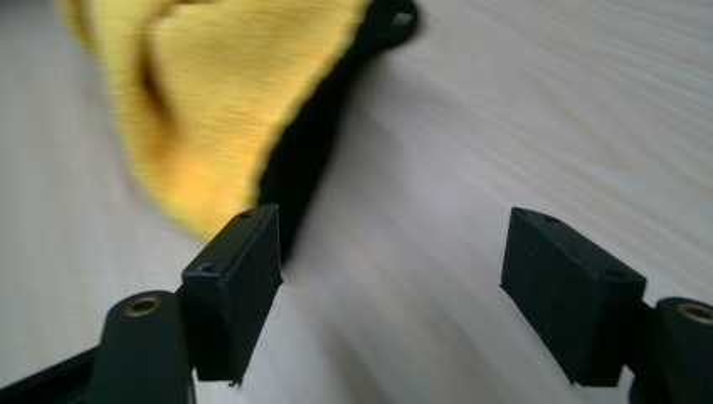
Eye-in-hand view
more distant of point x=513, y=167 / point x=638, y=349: point x=513, y=167
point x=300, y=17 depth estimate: 115 millimeters
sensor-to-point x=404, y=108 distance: 181 millimeters
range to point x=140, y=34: 134 millimeters
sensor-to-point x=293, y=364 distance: 123 millimeters
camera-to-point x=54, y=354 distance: 132 millimeters
